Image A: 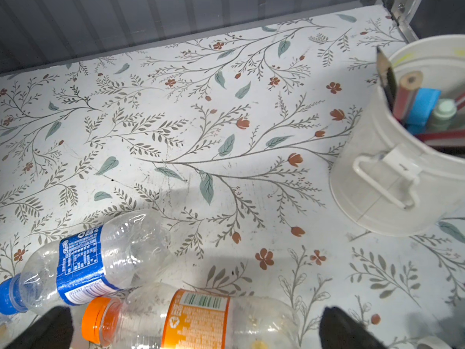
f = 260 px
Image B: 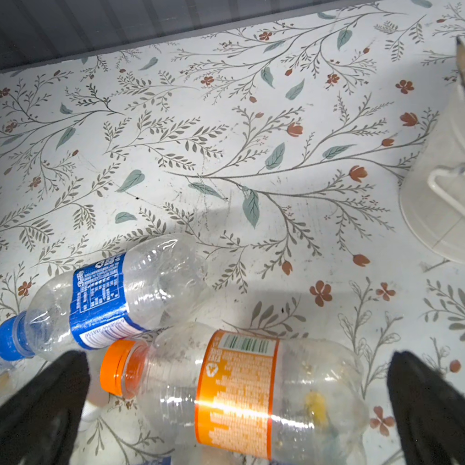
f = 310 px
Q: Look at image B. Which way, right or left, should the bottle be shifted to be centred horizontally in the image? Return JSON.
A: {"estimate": "right"}
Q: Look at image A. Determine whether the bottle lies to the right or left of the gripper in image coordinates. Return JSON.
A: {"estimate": "left"}
